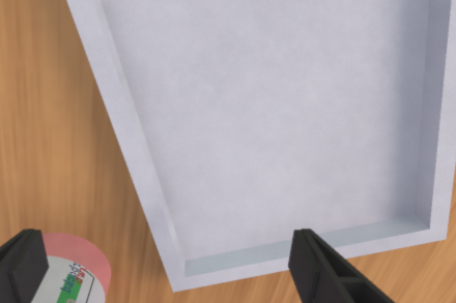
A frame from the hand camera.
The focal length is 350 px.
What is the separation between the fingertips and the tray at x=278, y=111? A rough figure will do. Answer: 62 mm
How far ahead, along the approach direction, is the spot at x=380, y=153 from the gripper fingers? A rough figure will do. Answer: 40 mm
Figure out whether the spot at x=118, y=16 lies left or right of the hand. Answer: Left
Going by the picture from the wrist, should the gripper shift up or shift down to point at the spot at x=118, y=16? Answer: Up
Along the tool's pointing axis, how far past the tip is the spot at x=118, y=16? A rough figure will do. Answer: 39 mm
